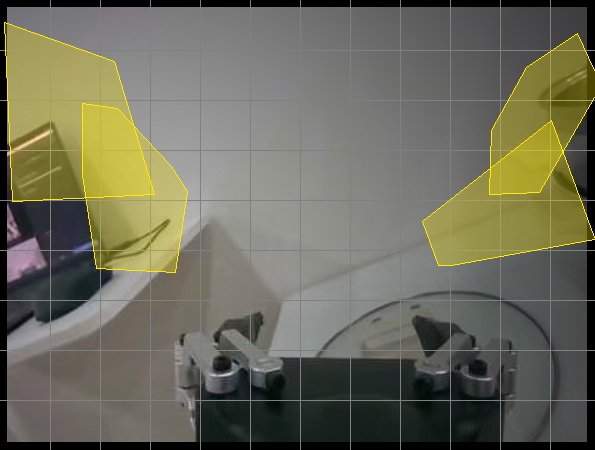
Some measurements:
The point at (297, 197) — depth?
about 27.0 inches

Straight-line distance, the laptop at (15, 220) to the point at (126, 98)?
about 11.6 inches

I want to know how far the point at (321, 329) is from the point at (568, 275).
about 13.0 inches

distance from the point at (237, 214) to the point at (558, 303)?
about 20.1 inches

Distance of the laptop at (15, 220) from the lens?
about 28.1 inches

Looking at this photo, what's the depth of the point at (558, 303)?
about 16.1 inches

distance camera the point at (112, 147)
about 27.6 inches

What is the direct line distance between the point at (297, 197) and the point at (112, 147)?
about 13.2 inches

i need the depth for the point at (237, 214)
about 28.0 inches

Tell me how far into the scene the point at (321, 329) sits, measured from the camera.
about 22.7 inches

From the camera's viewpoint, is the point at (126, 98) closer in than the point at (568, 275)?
no

